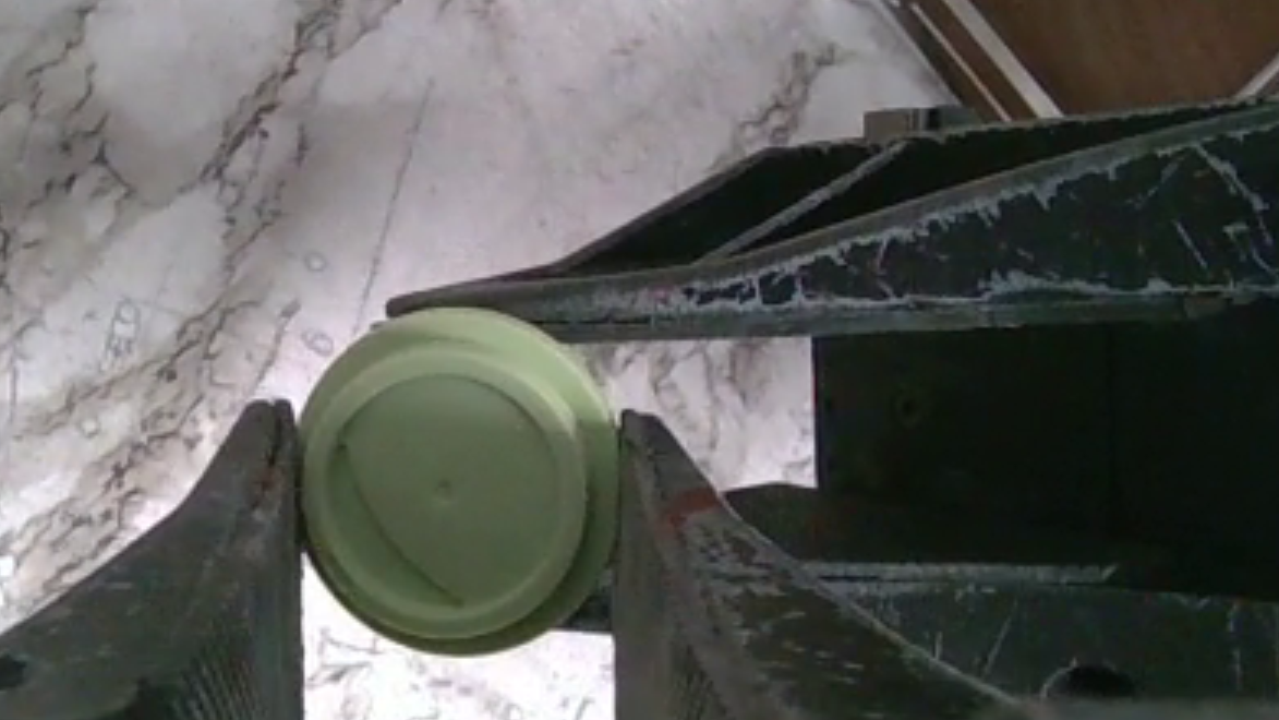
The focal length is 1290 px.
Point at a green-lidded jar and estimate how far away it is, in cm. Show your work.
Location: (459, 433)
Edge pixels: (459, 312), (459, 652)
Size in pixels = 652 − 312 = 340 px
Physical size ≈ 3.6 cm
Distance from the camera = focal length × physical size ÷ size in pixels = 1290 × 3.6 ÷ 340 = 13.7 cm
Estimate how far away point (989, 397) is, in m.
0.181
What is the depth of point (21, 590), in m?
0.273
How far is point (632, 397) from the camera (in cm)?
38.4
